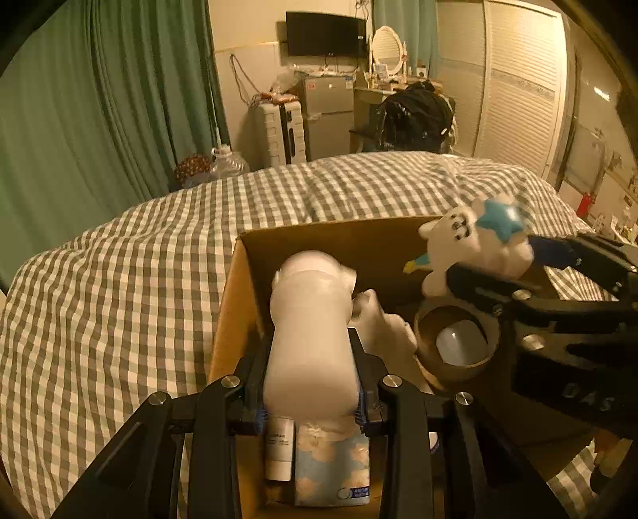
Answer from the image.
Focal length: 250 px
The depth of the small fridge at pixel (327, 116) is 1534 mm.
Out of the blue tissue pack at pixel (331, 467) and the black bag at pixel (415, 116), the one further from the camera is the black bag.
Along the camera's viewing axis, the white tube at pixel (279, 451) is 145 mm out.
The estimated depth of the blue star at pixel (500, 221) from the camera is 97 mm.
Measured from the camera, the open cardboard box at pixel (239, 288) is 152 mm away.
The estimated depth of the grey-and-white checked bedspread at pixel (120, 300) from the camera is 190 mm.
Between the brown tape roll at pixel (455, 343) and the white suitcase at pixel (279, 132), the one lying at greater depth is the white suitcase.
